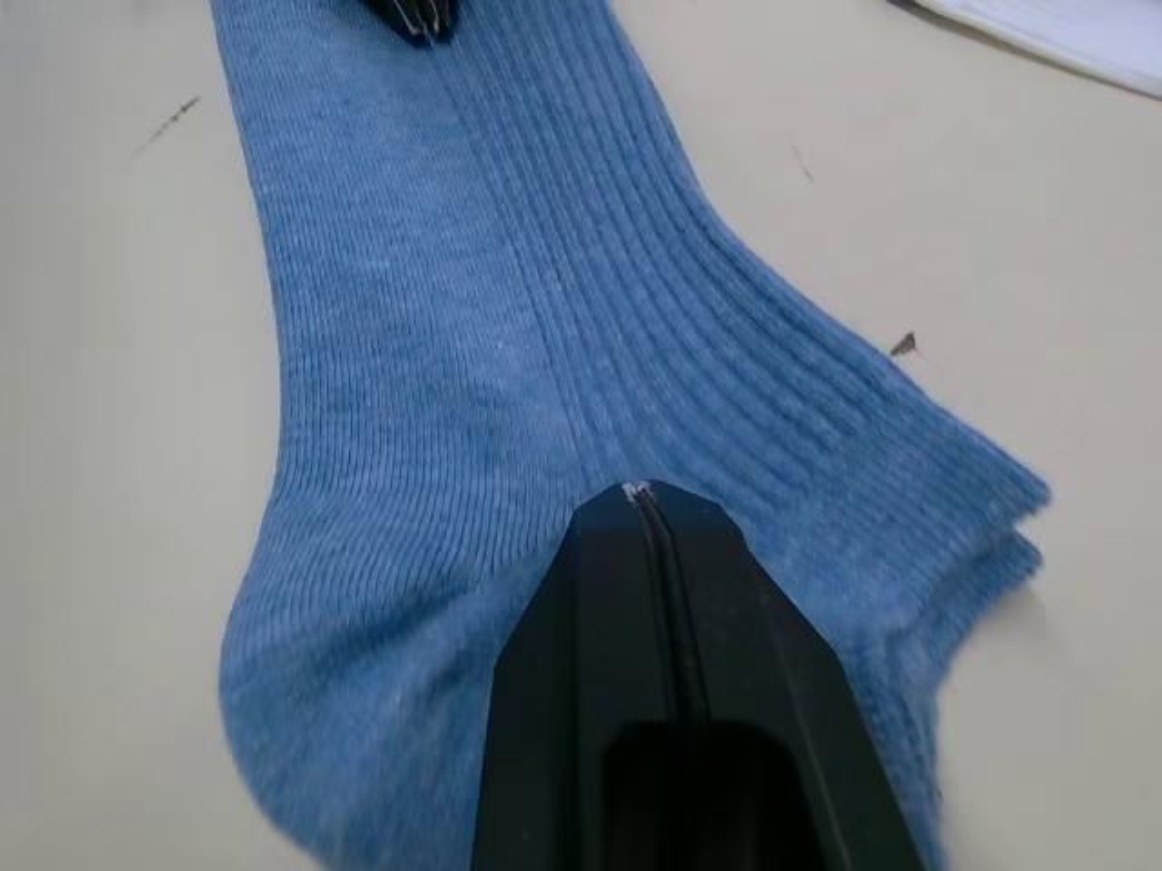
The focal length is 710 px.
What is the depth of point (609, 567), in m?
0.071
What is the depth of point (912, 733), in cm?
8.0
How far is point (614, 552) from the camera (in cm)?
7.4
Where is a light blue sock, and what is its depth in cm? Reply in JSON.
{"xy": [527, 325], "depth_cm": 11.6}
